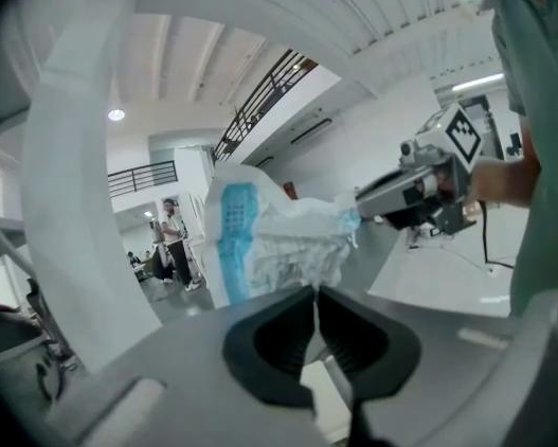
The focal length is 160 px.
* **the surface at (275, 174) depth estimate:** 17.6 feet
* **the surface at (324, 194) depth estimate:** 13.8 feet
* **the surface at (342, 120) depth estimate:** 10.1 feet
* **the surface at (309, 166) depth estimate:** 13.9 feet
* **the surface at (373, 158) depth estimate:** 9.5 feet
* **the surface at (198, 190) depth estimate:** 9.5 feet
* **distance camera to the surface at (200, 276):** 11.2 feet
* **est. distance the surface at (275, 174) to the surface at (342, 120):** 9.4 feet
